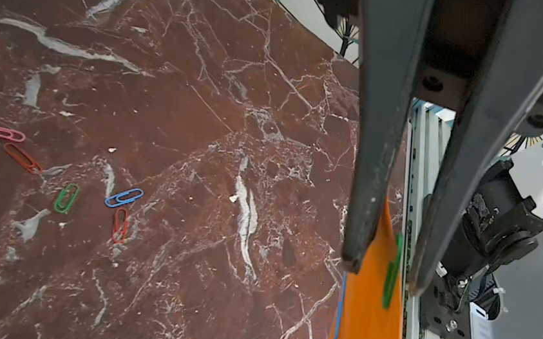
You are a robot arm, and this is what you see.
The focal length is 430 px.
Input: Tell me how far into the scene pixel (42, 42) sits, measured from the camera.
1. 435 mm 2. 105 mm 3. 214 mm
Output: 1
Input: For this photo, is pixel (124, 78) or pixel (40, 298) closer to the camera?
1. pixel (40, 298) 2. pixel (124, 78)
Output: 1
Input: I'm trying to tell which is farther from the camera, pixel (292, 290) or pixel (68, 312).
1. pixel (68, 312) 2. pixel (292, 290)
Output: 2
Input: what is distance of pixel (136, 314) to the camera
1. 163 mm 2. 662 mm 3. 328 mm
Output: 3
Input: Depth to pixel (128, 229), please.
1. 365 mm 2. 214 mm 3. 620 mm
Output: 1
